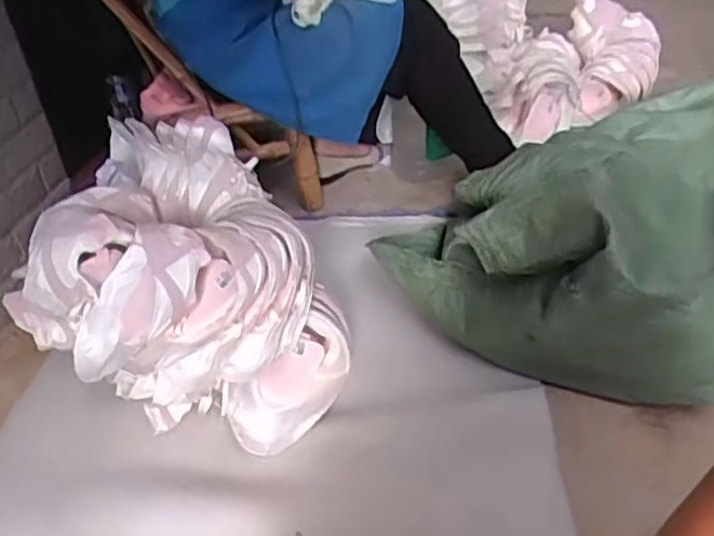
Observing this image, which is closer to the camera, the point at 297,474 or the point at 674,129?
the point at 297,474

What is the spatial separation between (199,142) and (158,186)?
0.102 metres

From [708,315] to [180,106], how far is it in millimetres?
1007

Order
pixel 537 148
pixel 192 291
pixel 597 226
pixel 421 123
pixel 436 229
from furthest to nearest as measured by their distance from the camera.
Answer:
pixel 421 123
pixel 436 229
pixel 537 148
pixel 597 226
pixel 192 291

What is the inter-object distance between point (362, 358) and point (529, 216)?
1.107 ft

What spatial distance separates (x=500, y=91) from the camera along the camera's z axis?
6.638 ft

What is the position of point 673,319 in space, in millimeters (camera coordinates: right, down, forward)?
(420, 68, 986)

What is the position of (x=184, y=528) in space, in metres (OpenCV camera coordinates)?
(-0.221, 0.334, 0.946)

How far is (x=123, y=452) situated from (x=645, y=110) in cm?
122.2

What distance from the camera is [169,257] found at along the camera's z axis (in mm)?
922

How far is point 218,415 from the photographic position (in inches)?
43.19

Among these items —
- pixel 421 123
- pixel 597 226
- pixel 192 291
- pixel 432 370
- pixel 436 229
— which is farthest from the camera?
pixel 421 123

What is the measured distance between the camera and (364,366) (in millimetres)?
1156

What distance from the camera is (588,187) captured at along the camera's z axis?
101.9 cm

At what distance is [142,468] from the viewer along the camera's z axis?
1010 mm

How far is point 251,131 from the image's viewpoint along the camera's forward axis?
152.6cm

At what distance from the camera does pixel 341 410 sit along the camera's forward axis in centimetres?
109.8

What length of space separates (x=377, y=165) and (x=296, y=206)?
269 millimetres

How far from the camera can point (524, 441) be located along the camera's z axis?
1.032 metres

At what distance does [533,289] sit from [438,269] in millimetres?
165

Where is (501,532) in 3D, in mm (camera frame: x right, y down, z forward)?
(180, 329, 922)

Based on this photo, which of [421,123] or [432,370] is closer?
[432,370]

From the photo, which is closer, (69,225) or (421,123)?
(69,225)
